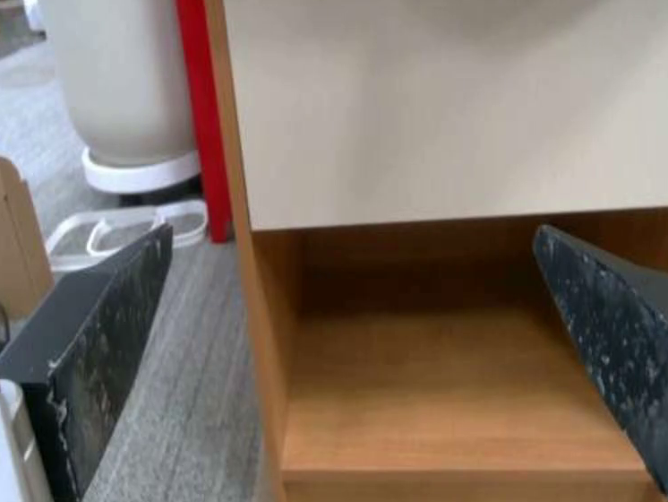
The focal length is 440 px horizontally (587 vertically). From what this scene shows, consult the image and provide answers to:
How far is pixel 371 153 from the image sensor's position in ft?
1.00

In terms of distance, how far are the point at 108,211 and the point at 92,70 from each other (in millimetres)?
230

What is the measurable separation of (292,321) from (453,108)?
1.020 ft

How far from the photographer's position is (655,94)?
0.940ft

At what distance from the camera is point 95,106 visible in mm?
872

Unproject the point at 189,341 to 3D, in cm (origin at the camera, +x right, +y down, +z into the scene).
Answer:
(-23.0, 10.7, 68.5)

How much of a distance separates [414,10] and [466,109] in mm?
62

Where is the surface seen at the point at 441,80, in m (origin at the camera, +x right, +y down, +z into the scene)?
(0.069, -0.083, 0.284)

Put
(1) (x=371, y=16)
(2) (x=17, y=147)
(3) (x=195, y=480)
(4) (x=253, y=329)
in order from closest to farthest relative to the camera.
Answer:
(1) (x=371, y=16)
(4) (x=253, y=329)
(3) (x=195, y=480)
(2) (x=17, y=147)

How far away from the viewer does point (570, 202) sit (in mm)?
319

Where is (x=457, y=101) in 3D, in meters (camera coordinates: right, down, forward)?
(0.081, -0.074, 0.290)

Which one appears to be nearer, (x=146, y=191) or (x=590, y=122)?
(x=590, y=122)

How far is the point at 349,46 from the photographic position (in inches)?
10.86

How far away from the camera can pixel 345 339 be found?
1.901 feet

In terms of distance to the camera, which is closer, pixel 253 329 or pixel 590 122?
pixel 590 122

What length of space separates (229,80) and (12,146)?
1533 millimetres

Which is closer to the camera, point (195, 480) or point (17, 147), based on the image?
point (195, 480)

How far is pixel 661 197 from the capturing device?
31.7 centimetres

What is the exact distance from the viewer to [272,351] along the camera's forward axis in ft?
1.38

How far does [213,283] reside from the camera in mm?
789

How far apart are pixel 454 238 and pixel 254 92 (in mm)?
461

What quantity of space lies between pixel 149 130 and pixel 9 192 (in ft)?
0.94

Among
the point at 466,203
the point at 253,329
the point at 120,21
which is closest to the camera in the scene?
the point at 466,203
